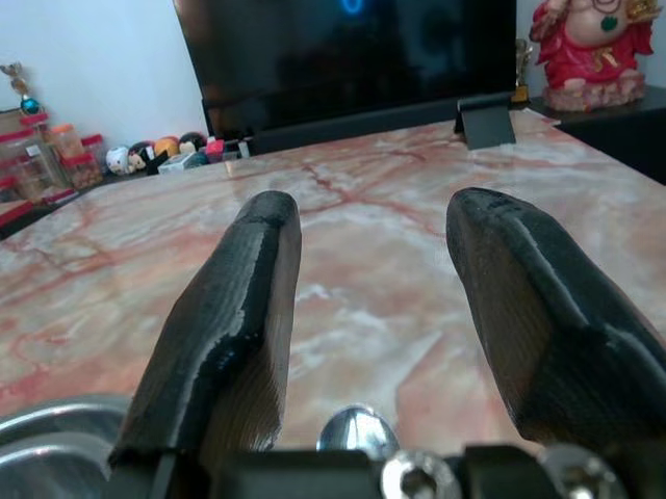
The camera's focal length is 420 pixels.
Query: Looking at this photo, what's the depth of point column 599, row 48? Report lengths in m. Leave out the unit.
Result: 1.14
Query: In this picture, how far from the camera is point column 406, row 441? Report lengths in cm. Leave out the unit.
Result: 19
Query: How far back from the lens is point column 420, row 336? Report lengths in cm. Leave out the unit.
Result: 25
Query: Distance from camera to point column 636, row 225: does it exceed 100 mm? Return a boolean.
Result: True
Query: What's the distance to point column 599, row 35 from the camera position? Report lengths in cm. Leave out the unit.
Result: 111
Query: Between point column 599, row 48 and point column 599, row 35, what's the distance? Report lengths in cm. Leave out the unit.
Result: 4
